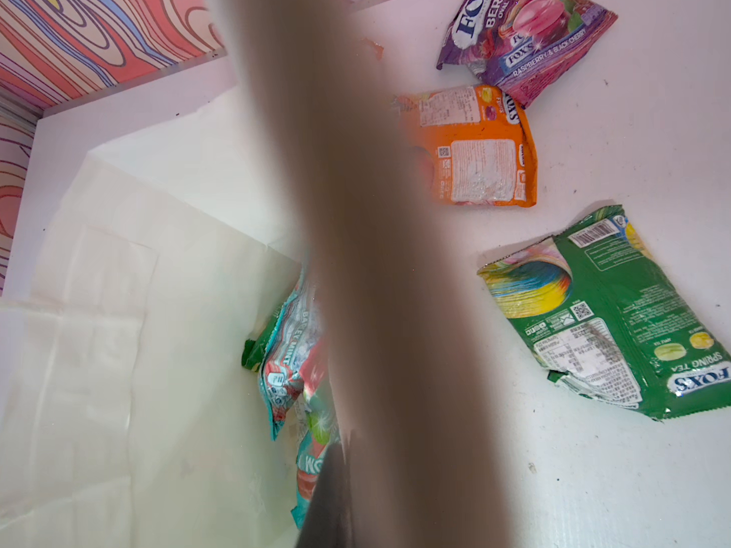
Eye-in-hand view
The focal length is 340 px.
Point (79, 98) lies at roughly 60.5cm from the camera.
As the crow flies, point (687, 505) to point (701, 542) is 2.3cm.
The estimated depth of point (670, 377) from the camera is 27.3cm.
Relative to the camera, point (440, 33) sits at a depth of 41.2cm.
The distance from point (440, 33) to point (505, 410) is 40.3cm.
